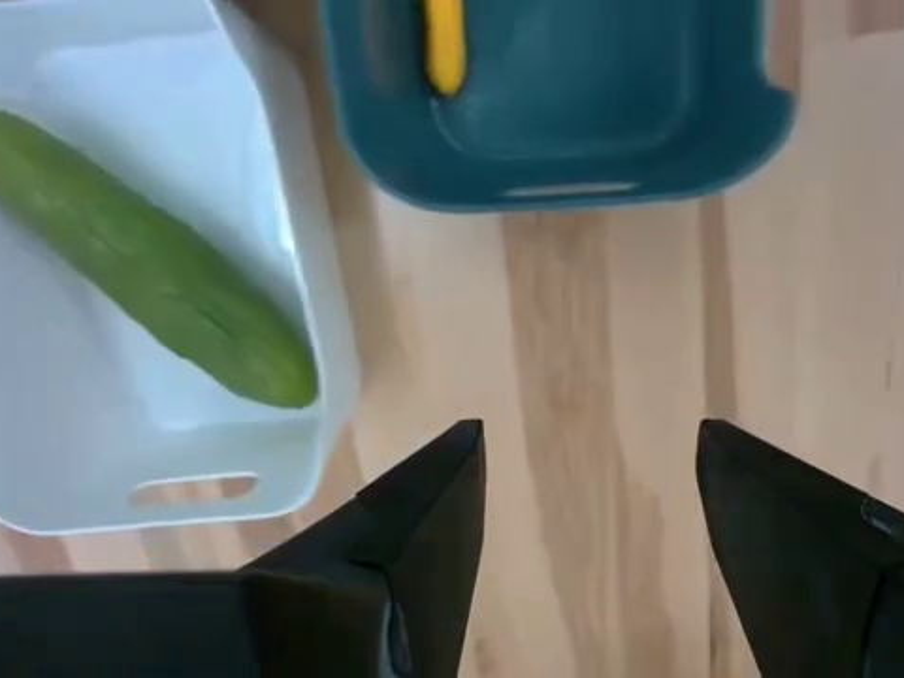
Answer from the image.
1. Checking alignment with the white basket at (x=106, y=462): does the arm go left or right?
left
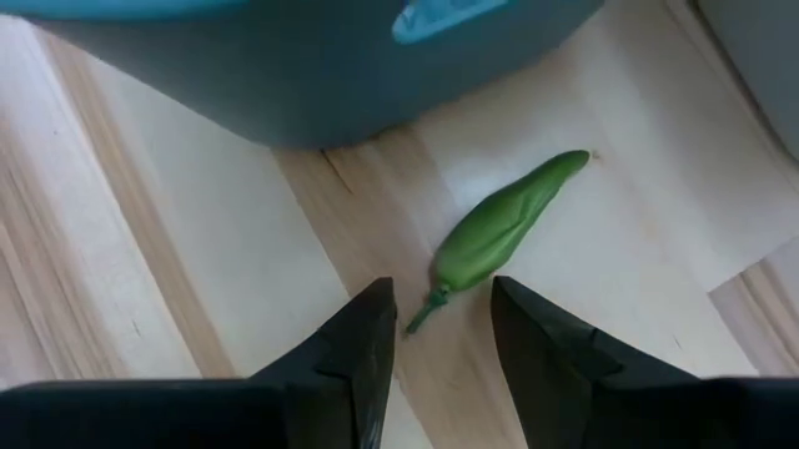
2. Checking alignment with the small green chili at (x=507, y=231): does the arm go left or right?
right
